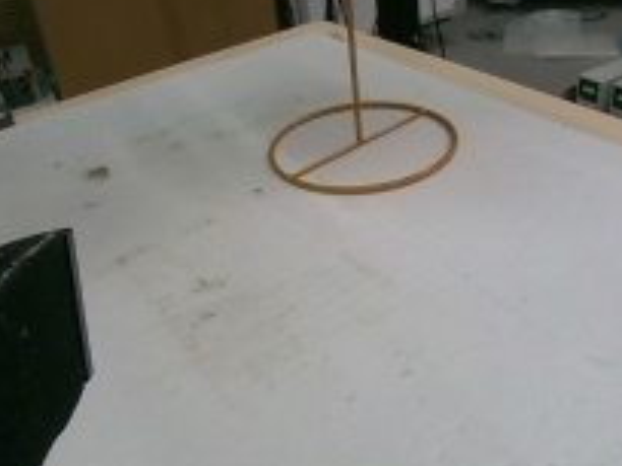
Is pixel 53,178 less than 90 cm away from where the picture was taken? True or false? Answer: true
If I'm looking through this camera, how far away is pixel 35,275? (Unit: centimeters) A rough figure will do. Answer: 8 cm
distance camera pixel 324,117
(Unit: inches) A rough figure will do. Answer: 24 in
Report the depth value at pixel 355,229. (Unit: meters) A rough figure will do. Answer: 0.46 m
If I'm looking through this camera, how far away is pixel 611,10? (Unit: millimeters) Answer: 3004 mm
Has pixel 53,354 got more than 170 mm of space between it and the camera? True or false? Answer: false
